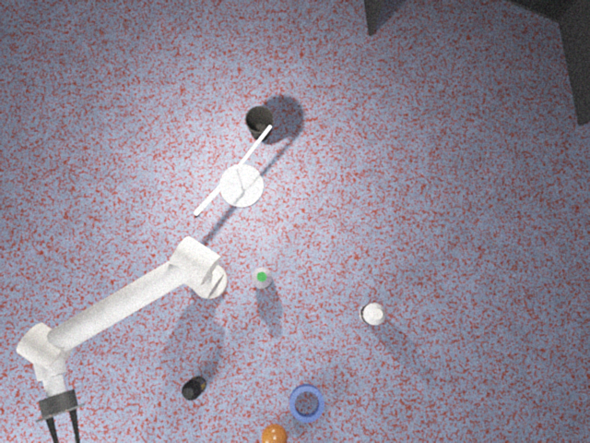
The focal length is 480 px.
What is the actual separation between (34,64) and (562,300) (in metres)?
1.980

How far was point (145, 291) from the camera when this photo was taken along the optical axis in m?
1.162

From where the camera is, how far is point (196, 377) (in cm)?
147.8

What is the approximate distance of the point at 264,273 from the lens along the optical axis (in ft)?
4.735

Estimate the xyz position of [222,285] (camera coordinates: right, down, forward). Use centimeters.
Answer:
(-23.1, 20.4, 154.3)

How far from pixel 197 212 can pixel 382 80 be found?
0.831m

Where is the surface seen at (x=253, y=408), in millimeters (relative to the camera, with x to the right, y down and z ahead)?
(-131, 583, 1511)

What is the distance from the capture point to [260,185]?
1.629 m

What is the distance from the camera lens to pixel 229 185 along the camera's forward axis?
1.625 m

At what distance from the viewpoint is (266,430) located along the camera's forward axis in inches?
56.98

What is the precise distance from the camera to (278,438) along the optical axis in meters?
1.430

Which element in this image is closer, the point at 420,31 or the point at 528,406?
the point at 528,406

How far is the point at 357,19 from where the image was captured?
176.9 cm

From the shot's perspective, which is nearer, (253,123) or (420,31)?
(253,123)

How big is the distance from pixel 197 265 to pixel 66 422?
770 mm

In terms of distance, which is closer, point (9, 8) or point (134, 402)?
point (134, 402)

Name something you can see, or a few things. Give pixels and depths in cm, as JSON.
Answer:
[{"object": "bottle", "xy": [262, 278], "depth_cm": 144.0}]

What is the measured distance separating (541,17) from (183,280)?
1.608m
